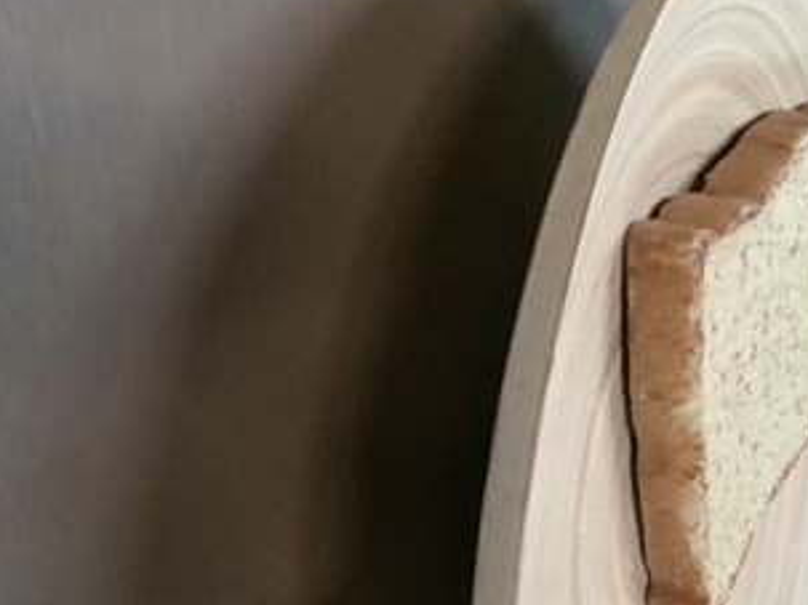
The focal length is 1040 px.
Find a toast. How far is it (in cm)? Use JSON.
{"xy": [772, 326], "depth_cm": 26.6}
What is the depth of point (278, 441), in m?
0.177
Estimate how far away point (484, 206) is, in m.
0.230
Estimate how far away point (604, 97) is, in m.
0.173
